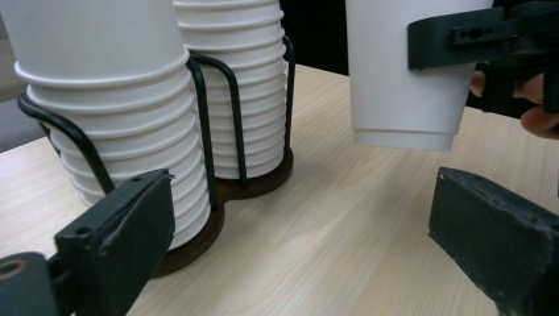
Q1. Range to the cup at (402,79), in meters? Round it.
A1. Around 0.15 meters.

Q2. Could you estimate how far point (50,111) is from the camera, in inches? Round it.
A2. Around 6 inches.

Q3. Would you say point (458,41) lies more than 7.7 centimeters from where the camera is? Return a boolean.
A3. True

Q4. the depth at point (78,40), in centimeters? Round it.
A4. Around 12 centimeters.

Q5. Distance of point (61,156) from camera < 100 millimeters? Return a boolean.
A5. False

